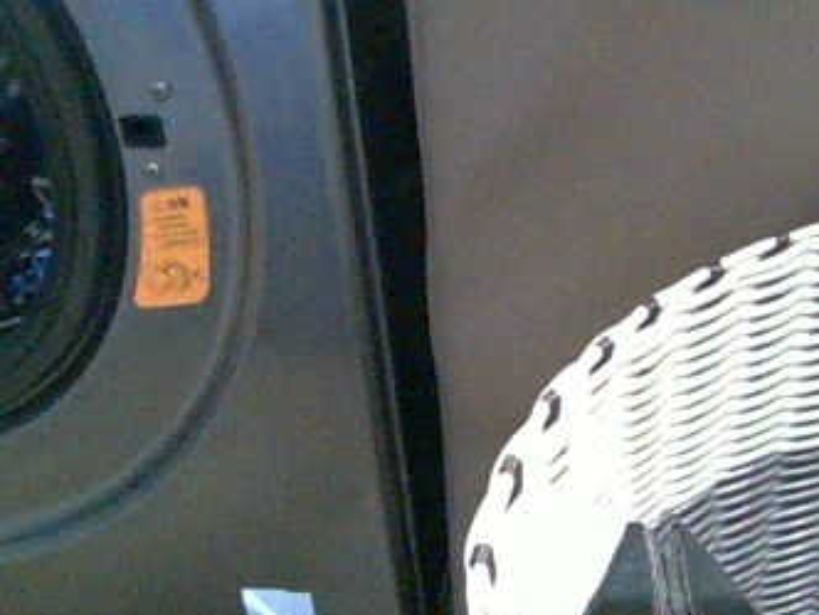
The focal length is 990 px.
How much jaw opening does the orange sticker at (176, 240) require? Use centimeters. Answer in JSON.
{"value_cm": 3.2}

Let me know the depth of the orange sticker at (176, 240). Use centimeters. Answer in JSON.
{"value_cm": 45.2}

